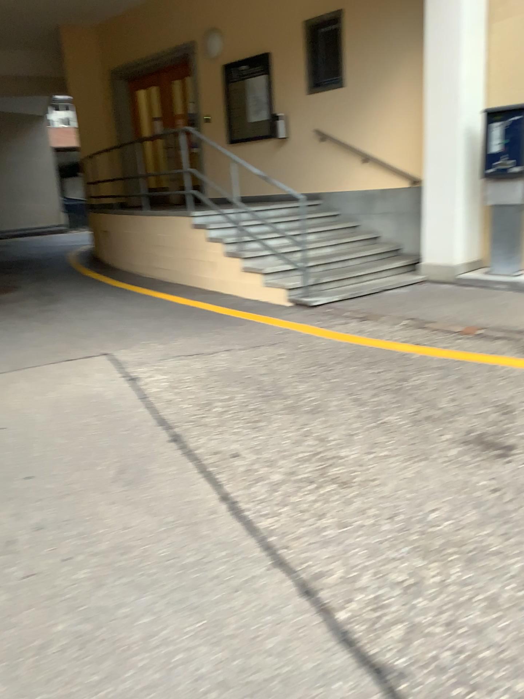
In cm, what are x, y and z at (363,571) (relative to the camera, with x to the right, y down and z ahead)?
(37, 82, 207)

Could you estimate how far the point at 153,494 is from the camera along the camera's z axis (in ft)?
8.54

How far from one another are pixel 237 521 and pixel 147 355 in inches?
88.3

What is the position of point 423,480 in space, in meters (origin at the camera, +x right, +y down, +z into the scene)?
(0.74, 0.63, 2.63)

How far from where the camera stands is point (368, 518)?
2.37 m

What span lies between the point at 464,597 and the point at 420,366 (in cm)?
226

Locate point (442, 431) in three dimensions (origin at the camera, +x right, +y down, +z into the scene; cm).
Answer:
(97, 48, 308)

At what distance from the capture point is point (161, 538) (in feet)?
7.56

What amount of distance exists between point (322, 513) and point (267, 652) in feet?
2.42

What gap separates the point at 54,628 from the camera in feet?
6.19

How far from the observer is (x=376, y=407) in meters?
3.42

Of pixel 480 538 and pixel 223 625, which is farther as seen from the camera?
pixel 480 538

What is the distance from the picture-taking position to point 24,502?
259 cm

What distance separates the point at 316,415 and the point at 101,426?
4.05ft

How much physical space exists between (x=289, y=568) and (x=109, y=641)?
660 millimetres

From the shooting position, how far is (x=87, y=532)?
2357mm

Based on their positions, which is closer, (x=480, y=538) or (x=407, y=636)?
(x=407, y=636)

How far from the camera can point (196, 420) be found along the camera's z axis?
3.31m

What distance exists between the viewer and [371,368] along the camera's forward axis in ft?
13.2

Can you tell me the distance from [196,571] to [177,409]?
1441 mm
